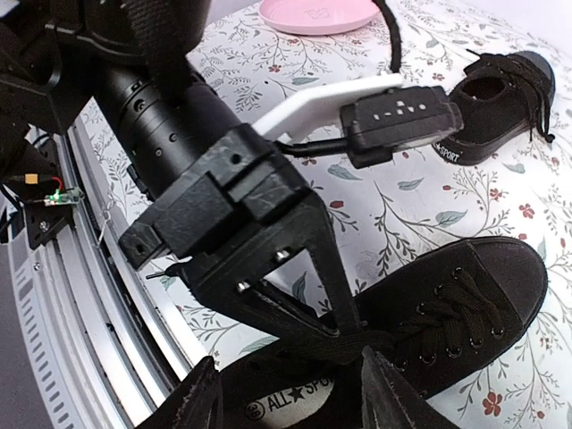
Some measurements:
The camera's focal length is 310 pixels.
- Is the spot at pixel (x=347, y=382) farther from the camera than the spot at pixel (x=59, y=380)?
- no
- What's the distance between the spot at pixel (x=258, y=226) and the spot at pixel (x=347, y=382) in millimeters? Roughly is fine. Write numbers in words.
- one hundred ten millimetres
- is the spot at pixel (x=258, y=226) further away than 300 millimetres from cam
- no
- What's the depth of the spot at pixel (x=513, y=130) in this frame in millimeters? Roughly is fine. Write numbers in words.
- two hundred thirty-four millimetres
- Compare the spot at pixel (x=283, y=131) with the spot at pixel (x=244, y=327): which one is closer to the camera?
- the spot at pixel (x=283, y=131)
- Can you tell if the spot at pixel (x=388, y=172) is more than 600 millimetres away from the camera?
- no
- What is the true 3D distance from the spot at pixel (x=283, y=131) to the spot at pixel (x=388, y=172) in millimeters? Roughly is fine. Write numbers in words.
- one hundred sixty-three millimetres
